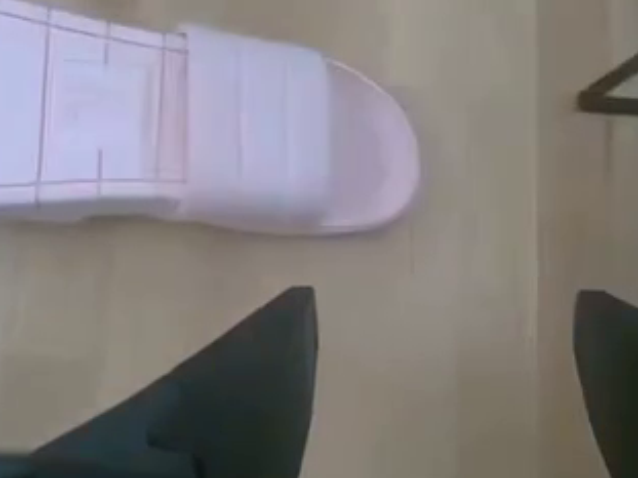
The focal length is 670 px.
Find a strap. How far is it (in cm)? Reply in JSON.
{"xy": [257, 78], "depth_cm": 31.3}
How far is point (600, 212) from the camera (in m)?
0.405
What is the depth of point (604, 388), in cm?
9.5
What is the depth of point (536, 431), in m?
0.379
